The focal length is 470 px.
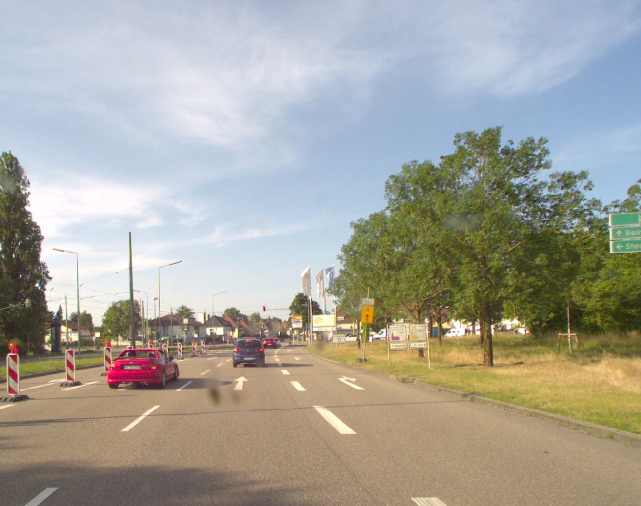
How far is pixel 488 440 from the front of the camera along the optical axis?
279 inches

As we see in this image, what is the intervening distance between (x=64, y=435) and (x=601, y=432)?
27.4 feet

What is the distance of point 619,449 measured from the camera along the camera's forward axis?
6.81m

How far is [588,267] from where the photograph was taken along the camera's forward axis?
59.2 feet

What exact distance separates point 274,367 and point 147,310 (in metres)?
46.2

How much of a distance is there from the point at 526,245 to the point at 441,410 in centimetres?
1222

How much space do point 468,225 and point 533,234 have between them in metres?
3.64

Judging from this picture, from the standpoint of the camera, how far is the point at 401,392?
13.2 m

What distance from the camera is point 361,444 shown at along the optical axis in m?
6.54

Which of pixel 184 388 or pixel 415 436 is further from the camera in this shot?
pixel 184 388

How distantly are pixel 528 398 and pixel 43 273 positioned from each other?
2917 inches

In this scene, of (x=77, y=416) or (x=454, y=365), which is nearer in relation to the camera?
(x=77, y=416)

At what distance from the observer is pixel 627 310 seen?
42756mm

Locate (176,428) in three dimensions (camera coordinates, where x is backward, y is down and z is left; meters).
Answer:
(-7.40, 2.92, 2.44)

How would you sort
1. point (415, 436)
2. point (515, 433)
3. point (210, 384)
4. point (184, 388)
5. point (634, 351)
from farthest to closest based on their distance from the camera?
point (634, 351), point (210, 384), point (184, 388), point (515, 433), point (415, 436)

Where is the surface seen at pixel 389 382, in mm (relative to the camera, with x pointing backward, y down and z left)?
(-15797, 4242, -2149)

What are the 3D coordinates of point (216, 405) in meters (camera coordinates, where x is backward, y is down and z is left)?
(-10.06, 3.37, 2.34)

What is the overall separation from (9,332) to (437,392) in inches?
2719

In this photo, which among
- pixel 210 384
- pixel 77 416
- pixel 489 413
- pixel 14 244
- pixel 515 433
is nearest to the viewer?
pixel 515 433

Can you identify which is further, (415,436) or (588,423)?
(588,423)

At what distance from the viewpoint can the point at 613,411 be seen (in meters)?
9.17

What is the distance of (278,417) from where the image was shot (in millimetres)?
8655

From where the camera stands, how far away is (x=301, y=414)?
9.06 meters
